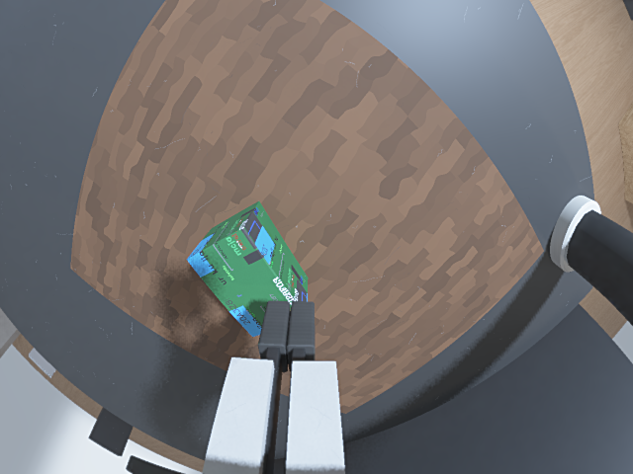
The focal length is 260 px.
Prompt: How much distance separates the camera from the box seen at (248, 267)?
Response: 143 millimeters

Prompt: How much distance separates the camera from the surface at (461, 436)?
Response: 332 millimeters

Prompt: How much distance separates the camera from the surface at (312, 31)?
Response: 127 millimeters

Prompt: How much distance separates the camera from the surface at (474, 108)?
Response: 149 millimeters

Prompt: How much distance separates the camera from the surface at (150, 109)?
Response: 142 millimeters

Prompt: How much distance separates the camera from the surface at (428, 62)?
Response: 136 millimeters

